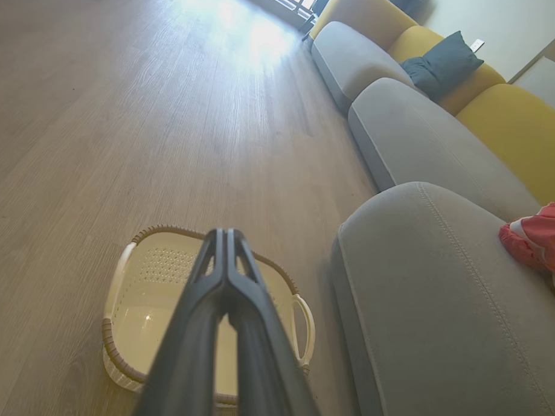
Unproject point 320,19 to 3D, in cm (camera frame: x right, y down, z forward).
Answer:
(38.3, -169.5, 267.9)

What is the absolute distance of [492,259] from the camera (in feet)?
1.786

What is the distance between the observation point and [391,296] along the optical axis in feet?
1.958

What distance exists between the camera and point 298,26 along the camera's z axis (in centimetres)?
330.0

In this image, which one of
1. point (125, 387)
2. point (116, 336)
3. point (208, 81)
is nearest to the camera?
point (125, 387)

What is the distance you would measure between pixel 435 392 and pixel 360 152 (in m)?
1.369

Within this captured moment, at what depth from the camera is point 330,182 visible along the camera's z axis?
1.264 meters

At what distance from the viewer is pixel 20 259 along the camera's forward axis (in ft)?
1.436

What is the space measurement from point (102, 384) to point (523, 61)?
8.542 ft

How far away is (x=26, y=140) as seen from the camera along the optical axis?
58.5cm

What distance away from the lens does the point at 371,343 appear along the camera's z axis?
0.591 metres

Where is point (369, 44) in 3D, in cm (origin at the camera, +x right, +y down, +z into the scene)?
(64.3, -115.9, 215.9)

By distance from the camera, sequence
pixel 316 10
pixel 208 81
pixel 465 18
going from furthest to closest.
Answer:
pixel 316 10, pixel 465 18, pixel 208 81

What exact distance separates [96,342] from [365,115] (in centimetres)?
158.6

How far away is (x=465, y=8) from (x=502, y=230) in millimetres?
2719

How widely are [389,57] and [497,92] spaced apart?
0.734m

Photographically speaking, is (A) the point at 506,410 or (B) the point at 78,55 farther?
(B) the point at 78,55

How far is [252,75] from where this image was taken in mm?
1593

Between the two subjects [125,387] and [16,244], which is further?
[16,244]

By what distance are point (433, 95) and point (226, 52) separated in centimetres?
128.0

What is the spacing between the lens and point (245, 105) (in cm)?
129.5

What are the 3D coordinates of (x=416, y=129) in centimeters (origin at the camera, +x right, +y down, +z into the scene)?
(57.6, -33.0, 132.0)
